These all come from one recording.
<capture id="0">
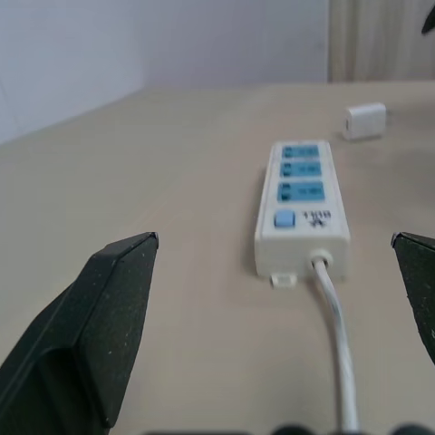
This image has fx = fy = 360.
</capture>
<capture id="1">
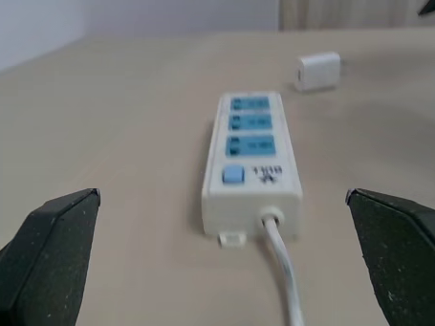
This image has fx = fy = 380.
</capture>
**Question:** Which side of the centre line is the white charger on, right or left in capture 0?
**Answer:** Right.

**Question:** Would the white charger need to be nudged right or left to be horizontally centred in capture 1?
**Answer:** Left.

